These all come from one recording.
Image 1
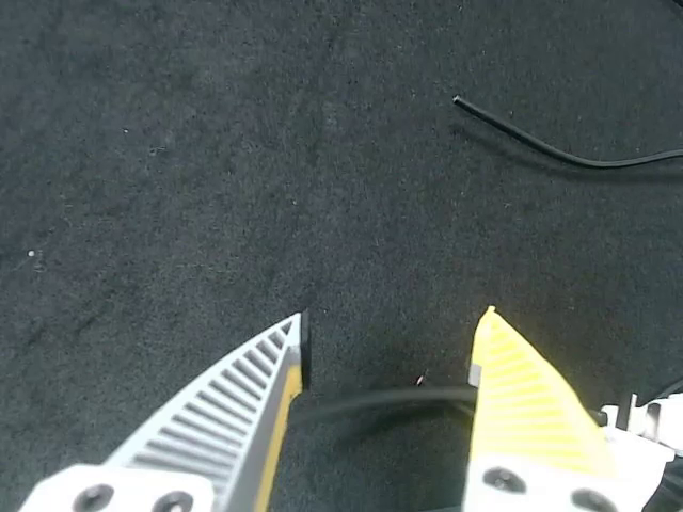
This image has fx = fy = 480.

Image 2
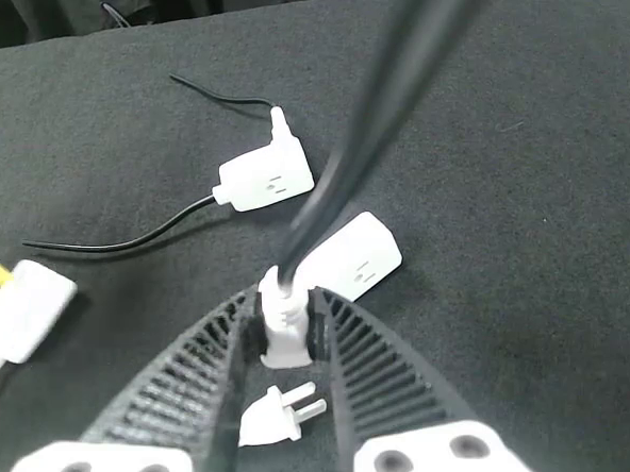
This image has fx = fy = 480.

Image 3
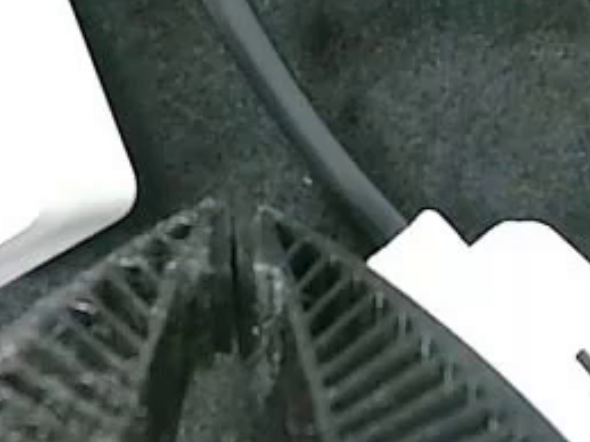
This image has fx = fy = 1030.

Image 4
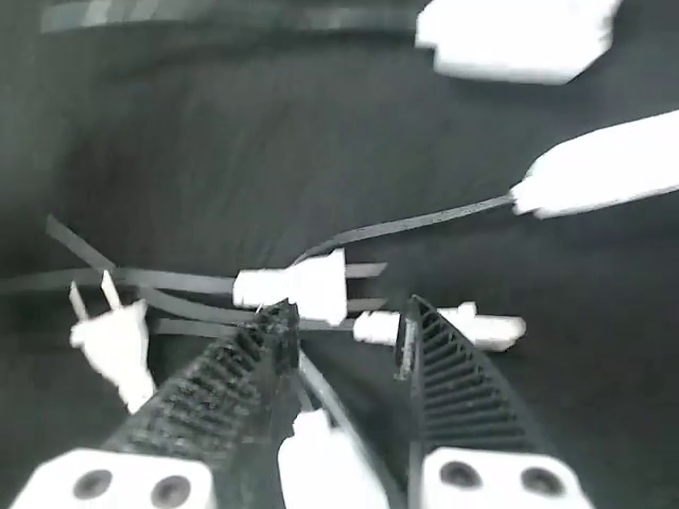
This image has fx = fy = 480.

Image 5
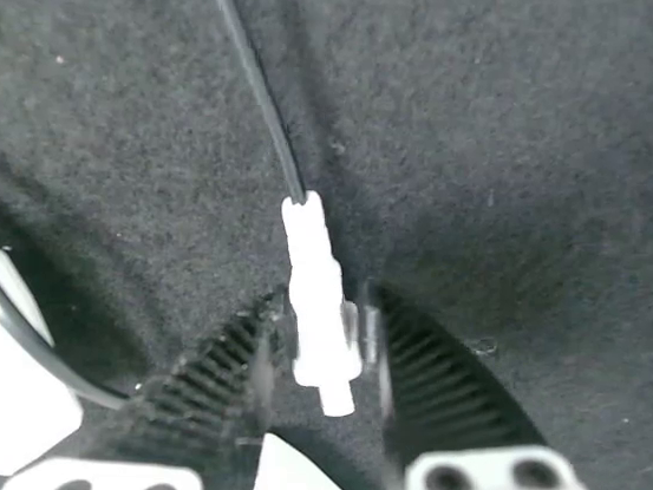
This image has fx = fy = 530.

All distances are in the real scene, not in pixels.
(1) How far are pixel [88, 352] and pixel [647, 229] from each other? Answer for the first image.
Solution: 24.6 centimetres
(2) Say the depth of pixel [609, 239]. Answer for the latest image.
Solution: 11.5 centimetres
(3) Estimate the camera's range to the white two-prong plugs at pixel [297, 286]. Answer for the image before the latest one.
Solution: 17.3 centimetres
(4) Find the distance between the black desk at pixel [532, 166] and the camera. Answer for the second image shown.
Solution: 24.5 centimetres
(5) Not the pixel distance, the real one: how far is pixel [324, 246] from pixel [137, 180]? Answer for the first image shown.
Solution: 8.3 centimetres
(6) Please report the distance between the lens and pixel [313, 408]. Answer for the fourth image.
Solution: 17.5 centimetres
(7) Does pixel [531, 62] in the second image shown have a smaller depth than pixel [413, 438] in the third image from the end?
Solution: no
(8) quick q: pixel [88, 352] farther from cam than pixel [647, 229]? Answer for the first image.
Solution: no
